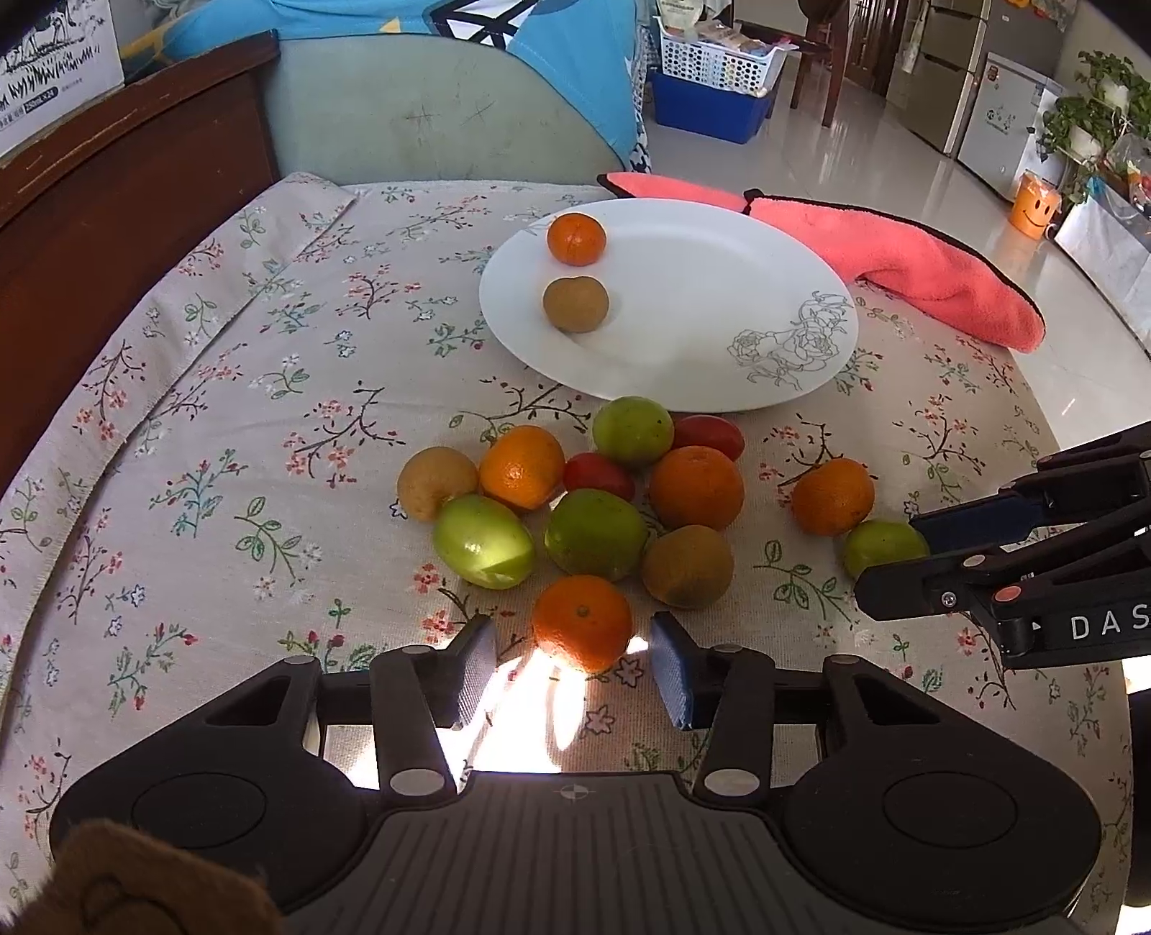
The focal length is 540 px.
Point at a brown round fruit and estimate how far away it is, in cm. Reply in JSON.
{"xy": [576, 304], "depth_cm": 24.3}
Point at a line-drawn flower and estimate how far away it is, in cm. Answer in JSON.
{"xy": [819, 330], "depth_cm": 24.9}
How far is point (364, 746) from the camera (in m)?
0.147
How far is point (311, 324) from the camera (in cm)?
27.3
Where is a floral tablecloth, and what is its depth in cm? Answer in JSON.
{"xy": [216, 403], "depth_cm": 23.4}
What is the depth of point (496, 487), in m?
0.183
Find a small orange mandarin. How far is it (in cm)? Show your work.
Pixel: (583, 623)
Edges: (538, 597), (628, 644)
Size in the image = √((628 - 538)² + (644 - 597)²) = 102 px
Actual size ≈ 3.0 cm
Depth = focal length × actual size / size in the image = 540 × 3.0 / 102 = 15.9 cm
